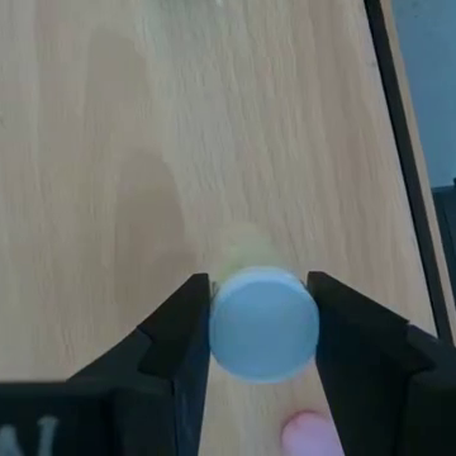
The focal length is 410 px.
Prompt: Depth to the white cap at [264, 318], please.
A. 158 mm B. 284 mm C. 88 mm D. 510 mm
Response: C.

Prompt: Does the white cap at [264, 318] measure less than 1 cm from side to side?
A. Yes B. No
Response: B.

